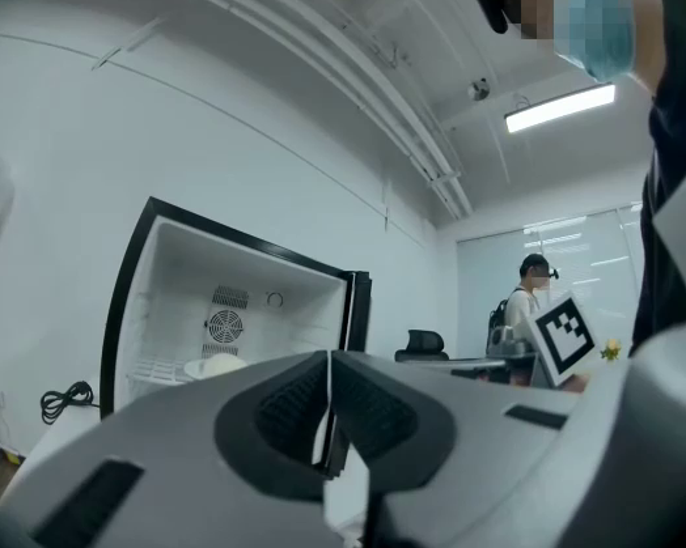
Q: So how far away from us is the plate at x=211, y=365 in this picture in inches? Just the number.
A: 11.7
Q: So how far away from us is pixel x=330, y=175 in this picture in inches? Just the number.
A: 53.9
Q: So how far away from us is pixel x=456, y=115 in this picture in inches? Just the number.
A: 63.3
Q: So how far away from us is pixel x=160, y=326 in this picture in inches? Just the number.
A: 13.1
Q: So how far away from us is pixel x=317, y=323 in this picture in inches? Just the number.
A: 18.2
